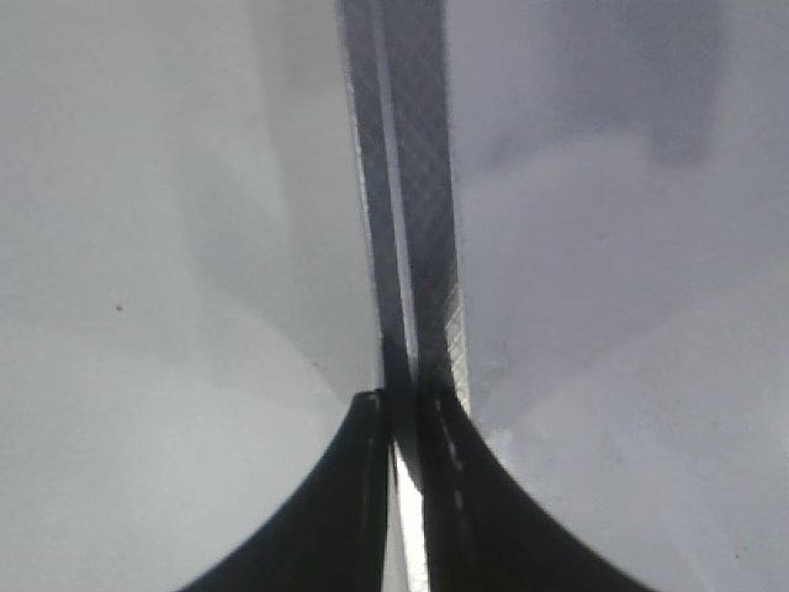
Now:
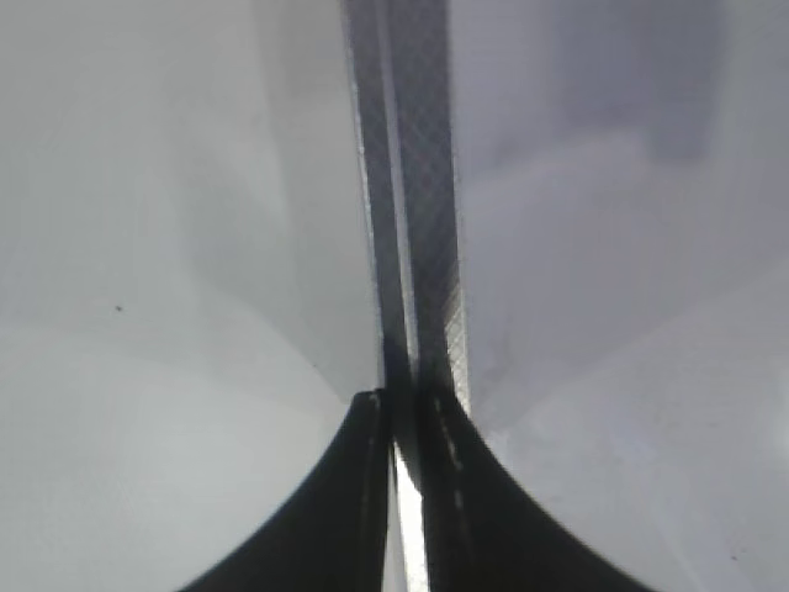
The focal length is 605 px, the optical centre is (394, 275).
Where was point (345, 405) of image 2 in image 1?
[344, 404]
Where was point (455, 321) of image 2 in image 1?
[454, 321]
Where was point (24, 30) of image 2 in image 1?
[23, 33]
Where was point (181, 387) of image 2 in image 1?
[180, 386]
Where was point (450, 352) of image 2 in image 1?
[450, 351]
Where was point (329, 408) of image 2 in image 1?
[327, 407]
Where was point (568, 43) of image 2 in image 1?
[561, 44]
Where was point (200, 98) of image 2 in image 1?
[197, 99]
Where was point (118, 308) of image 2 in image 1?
[119, 309]
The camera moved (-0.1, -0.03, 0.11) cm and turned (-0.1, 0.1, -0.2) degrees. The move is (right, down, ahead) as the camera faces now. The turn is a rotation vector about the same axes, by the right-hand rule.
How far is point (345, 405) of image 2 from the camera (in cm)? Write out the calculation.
Same point in image 1: (344, 404)
Lens distortion: small
Corrected for the turn = (344, 404) rotated by (0.1, -0.1, 0.2) degrees = (343, 403)
Shift in x = 343 - 345 = -2 px, too small to triangulate
Depth: about 13.0 cm
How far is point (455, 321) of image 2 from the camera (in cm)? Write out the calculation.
Same point in image 1: (454, 321)
Lens distortion: small
Corrected for the turn = (454, 321) rotated by (0.1, -0.1, 0.2) degrees = (453, 320)
Shift in x = 453 - 455 = -2 px, too small to triangulate
Depth: about 11.0 cm
